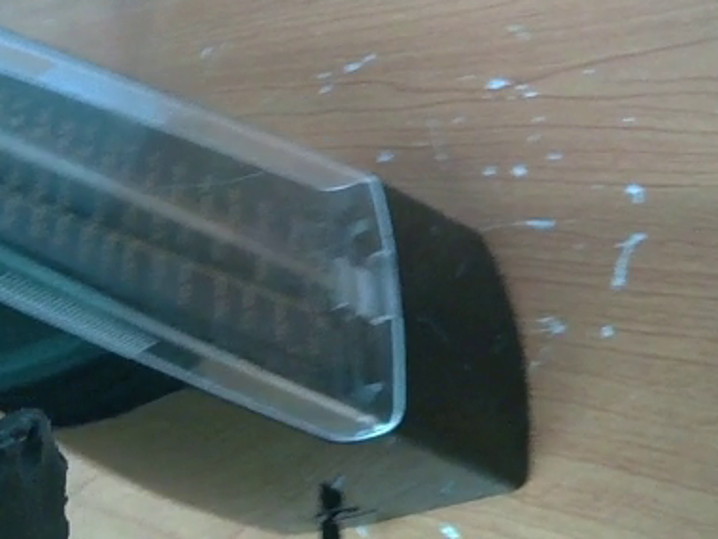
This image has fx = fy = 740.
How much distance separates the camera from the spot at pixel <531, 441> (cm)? The depth is 23.3 centimetres.
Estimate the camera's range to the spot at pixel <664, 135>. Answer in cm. It's roughly 24.3 centimetres from the lens.
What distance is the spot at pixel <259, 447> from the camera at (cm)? The camera is 19.0 centimetres from the spot at pixel <259, 447>.
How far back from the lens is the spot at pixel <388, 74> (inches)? Looks like 13.0 inches.
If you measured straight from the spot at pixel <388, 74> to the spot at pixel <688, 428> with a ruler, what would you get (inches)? I'd say 7.8 inches.
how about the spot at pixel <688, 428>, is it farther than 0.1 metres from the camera yes
